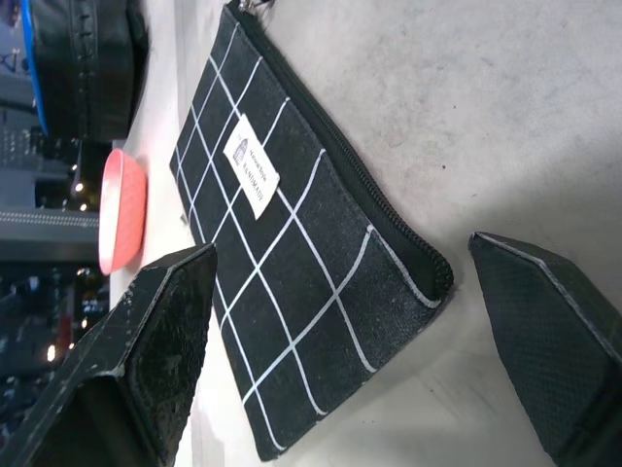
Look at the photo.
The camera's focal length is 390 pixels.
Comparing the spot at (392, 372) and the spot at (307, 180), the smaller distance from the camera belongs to the spot at (392, 372).
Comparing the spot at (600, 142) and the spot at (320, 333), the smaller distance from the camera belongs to the spot at (600, 142).
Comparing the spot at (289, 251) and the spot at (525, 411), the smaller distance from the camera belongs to the spot at (525, 411).
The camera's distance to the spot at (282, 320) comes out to 15 cm.
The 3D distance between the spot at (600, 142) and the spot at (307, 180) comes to 9 cm.
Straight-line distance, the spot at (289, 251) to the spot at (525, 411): 9 cm.
